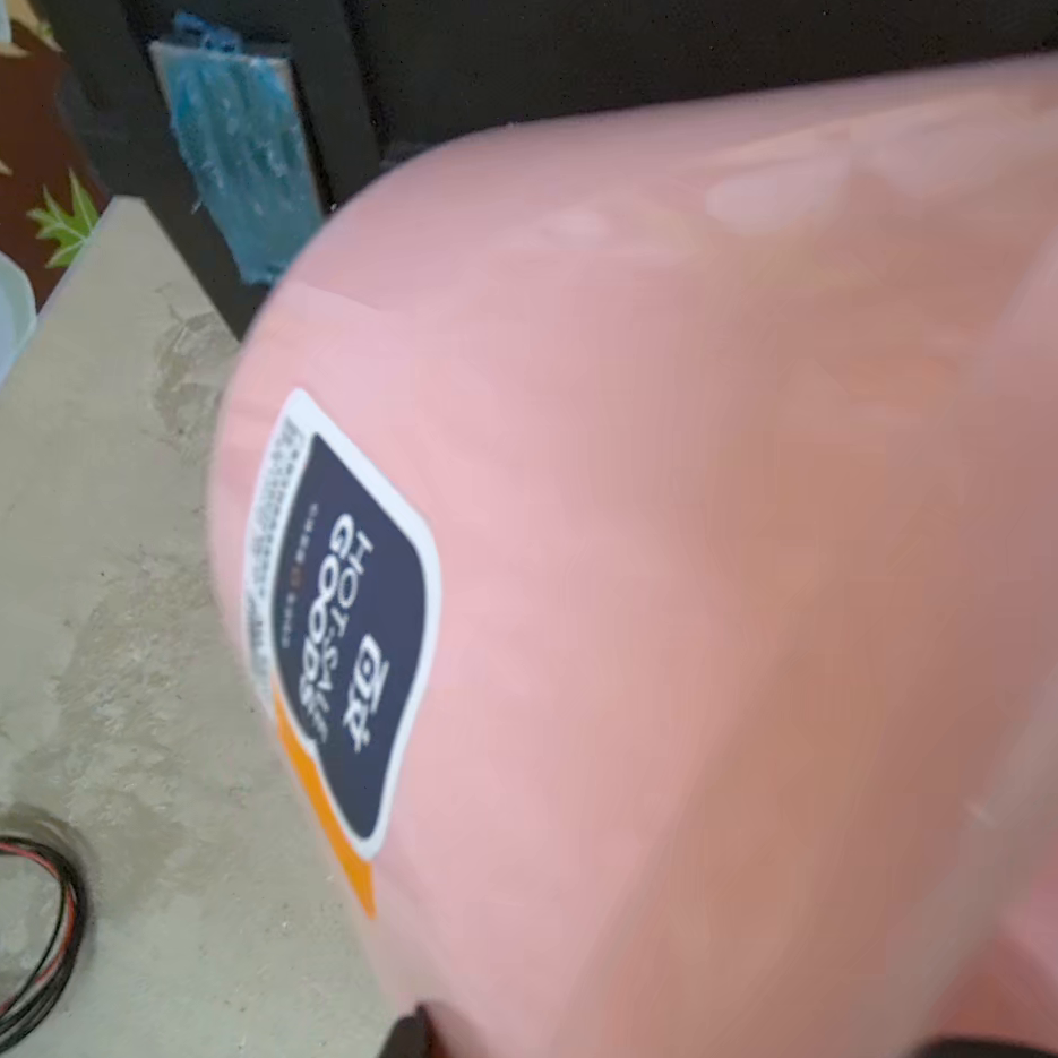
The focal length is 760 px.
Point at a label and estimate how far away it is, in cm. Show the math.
Pixel: (338, 547)
Opposite edges: (342, 433), (342, 863)
Size in the image = 863 - 433 = 430 px
Physical size ≈ 5.3 cm
Distance from the camera = focal length × physical size / size in the image = 760 × 5.3 / 430 = 9.4 cm
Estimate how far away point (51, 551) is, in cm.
32.6
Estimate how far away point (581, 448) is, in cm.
7.2
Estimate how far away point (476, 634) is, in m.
0.08
